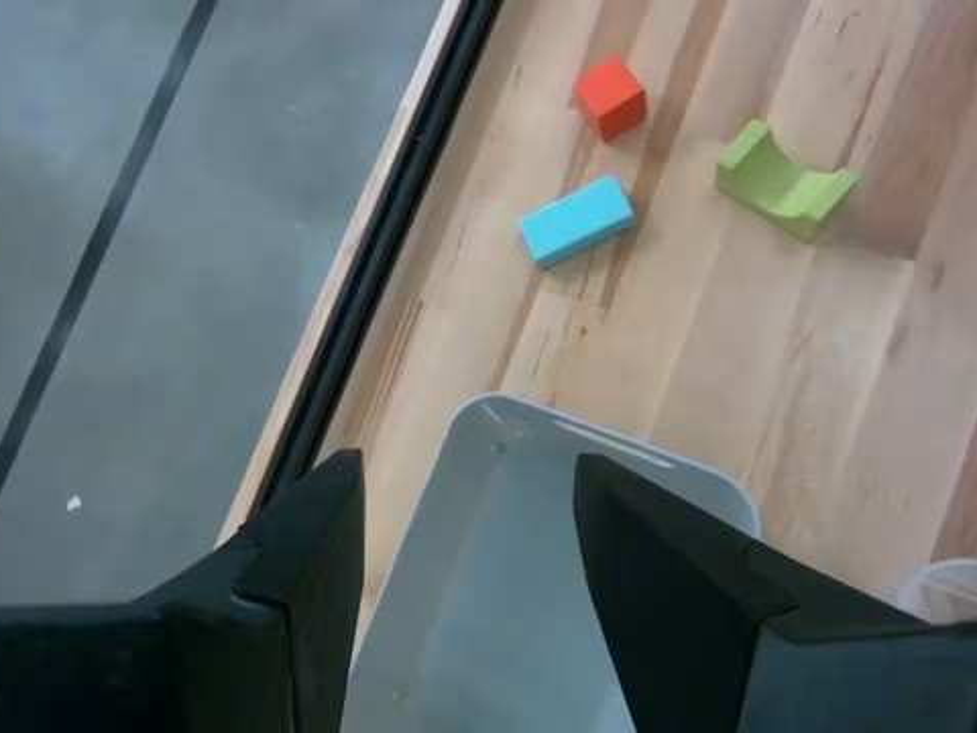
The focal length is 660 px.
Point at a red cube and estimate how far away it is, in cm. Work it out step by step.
Pixel: (609, 90)
Edge pixels: (595, 68), (629, 129)
Apparent size = √((629 − 595)² + (129 − 68)²) = 70 px
Physical size ≈ 4.0 cm
Depth = focal length × physical size ÷ apparent size = 660 × 4.0 ÷ 70 = 37.7 cm
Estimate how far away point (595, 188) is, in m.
0.379
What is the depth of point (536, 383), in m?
0.383
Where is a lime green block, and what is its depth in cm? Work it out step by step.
Pixel: (794, 194)
Edge pixels: (729, 146), (831, 209)
Apparent size = √((831 − 729)² + (209 − 146)²) = 120 px
Physical size ≈ 6.0 cm
Depth = focal length × physical size ÷ apparent size = 660 × 6.0 ÷ 120 = 33.0 cm
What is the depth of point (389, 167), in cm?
43.1
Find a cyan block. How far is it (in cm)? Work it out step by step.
Pixel: (585, 216)
Edge pixels: (527, 246), (628, 197)
Apparent size = √((628 − 527)² + (246 − 197)²) = 112 px
Physical size ≈ 6.2 cm
Depth = focal length × physical size ÷ apparent size = 660 × 6.2 ÷ 112 = 36.5 cm
